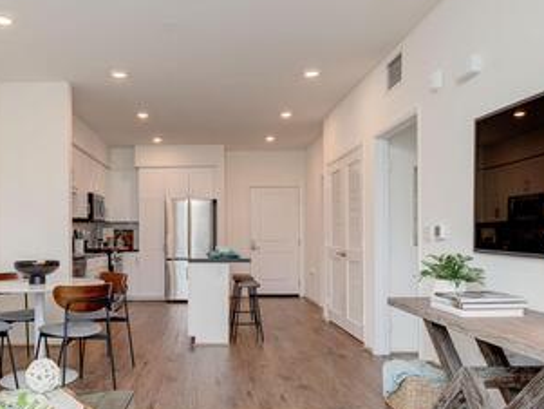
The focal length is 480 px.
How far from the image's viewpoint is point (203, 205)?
25.7 feet

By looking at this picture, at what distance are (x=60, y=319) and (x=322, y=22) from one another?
366cm

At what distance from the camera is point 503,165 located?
2.81 meters

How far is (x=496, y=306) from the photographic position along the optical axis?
2.35 meters

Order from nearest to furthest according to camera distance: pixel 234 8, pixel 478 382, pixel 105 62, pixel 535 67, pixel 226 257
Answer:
pixel 478 382 < pixel 535 67 < pixel 234 8 < pixel 105 62 < pixel 226 257

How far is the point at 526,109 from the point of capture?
2616 mm

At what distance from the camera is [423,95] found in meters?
3.82

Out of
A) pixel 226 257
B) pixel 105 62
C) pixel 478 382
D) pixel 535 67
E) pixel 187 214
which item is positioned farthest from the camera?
pixel 187 214

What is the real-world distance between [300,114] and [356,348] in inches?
121

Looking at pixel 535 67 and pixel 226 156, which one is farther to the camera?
pixel 226 156

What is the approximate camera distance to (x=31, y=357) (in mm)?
4020

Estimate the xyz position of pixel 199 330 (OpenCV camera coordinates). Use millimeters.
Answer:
(-779, 1318, 4910)

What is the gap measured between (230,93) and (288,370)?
2964 mm

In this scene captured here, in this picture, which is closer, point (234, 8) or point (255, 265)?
point (234, 8)

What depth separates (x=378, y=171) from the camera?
4.81 meters

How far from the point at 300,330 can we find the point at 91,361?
8.63ft

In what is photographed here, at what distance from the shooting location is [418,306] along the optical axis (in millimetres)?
2688

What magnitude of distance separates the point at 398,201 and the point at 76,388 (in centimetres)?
332

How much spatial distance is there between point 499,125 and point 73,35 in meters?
3.02

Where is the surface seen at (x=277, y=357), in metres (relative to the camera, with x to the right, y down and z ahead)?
(0.02, 1.44, 4.49)

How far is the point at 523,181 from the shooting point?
265 centimetres

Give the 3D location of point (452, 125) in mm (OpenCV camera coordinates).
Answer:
(1149, -504, 3415)
